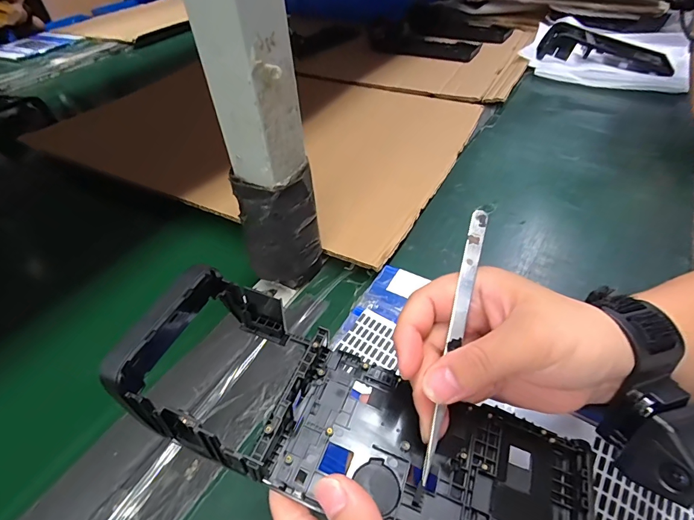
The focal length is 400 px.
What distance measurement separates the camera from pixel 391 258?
1.255 ft

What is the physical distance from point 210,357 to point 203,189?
0.200 m

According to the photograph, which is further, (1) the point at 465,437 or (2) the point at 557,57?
(2) the point at 557,57

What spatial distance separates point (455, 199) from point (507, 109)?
0.856 ft

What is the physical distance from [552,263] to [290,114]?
28.4 cm

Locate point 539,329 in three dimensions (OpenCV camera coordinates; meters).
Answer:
(0.082, 0.030, 0.169)

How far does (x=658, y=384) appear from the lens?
19.7 cm

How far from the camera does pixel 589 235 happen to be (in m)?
0.421

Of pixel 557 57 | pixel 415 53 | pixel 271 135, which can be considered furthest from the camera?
pixel 415 53

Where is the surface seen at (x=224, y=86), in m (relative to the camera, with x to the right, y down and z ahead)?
(-0.075, -0.107, 0.244)

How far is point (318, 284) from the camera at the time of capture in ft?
1.218

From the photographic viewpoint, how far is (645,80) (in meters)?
0.667

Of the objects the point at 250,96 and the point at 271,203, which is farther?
the point at 271,203

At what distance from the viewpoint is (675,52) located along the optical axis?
73.6cm

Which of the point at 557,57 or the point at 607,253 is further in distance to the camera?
the point at 557,57

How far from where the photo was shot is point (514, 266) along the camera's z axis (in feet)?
1.258

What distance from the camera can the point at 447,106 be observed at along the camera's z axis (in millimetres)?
619

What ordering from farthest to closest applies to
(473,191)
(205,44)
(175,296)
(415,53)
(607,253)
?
(415,53) > (473,191) > (607,253) > (205,44) > (175,296)

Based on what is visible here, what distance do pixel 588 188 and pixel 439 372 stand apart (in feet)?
1.358

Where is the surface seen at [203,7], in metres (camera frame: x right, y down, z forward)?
(-0.078, -0.137, 0.215)

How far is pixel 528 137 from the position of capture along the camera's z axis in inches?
22.13

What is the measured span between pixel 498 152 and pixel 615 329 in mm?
403

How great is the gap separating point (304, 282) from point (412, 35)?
0.717 meters
